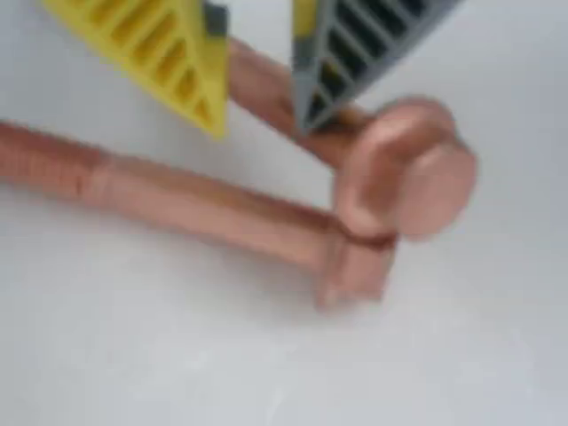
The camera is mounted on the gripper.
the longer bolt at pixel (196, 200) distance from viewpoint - 12.6 cm
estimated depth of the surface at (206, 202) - 12.6 cm
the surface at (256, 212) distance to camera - 12.6 cm
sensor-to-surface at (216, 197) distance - 12.6 cm
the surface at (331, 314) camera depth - 18.0 cm
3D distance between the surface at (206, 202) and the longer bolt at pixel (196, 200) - 0.3 cm
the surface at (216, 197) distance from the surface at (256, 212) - 1.4 cm
